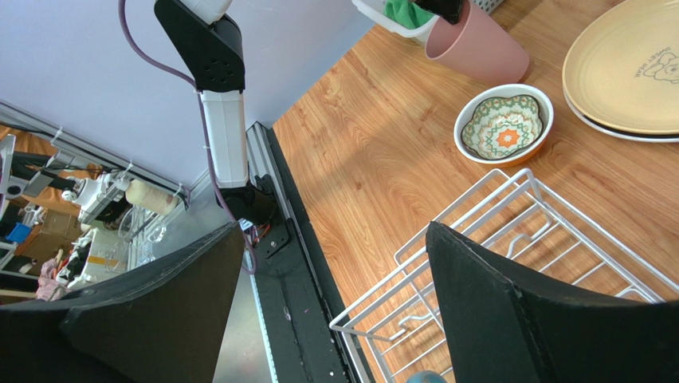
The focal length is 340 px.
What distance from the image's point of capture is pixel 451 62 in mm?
458

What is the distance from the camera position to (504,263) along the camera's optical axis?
3.79 inches

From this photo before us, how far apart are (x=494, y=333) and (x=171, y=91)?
87.6 cm

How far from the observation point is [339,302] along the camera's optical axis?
0.541m

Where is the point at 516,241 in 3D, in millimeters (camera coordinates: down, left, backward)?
(63, -220, -414)

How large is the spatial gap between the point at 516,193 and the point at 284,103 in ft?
2.248

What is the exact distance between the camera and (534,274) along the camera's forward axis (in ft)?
0.289

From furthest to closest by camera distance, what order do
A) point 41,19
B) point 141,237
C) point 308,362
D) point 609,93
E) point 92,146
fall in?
point 141,237, point 92,146, point 41,19, point 308,362, point 609,93

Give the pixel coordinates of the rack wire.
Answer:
(380, 285)

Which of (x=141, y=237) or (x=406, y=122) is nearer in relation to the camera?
(x=406, y=122)

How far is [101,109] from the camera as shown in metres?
0.784

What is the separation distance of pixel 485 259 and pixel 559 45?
53.2 centimetres

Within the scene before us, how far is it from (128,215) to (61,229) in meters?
2.759

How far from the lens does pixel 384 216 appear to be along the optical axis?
0.551m

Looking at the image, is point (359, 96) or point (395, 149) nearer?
point (395, 149)

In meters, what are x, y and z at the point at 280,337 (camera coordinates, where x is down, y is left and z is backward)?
(0.246, 0.090, -0.566)

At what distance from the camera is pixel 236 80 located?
16.99 inches

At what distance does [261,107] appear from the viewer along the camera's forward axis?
2.929ft
